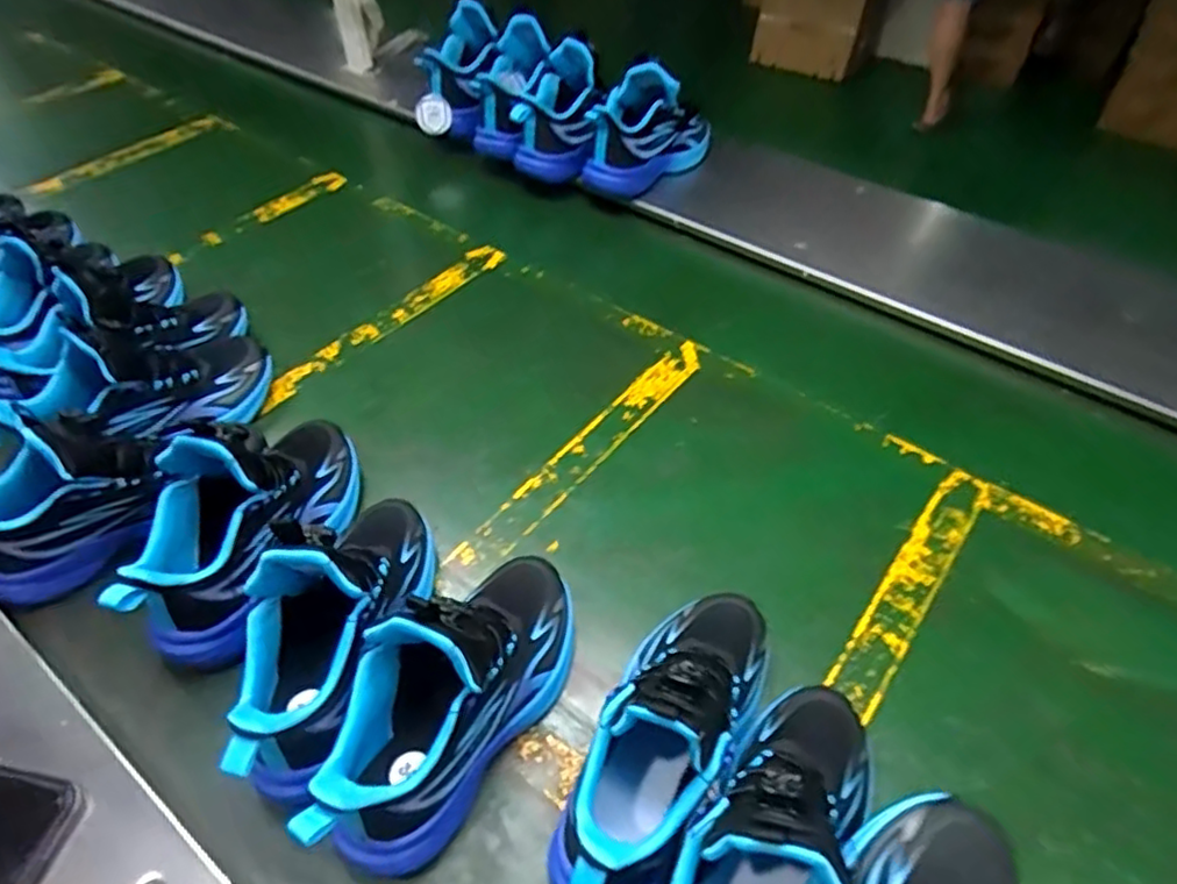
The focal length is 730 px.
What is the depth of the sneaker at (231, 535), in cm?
56.1
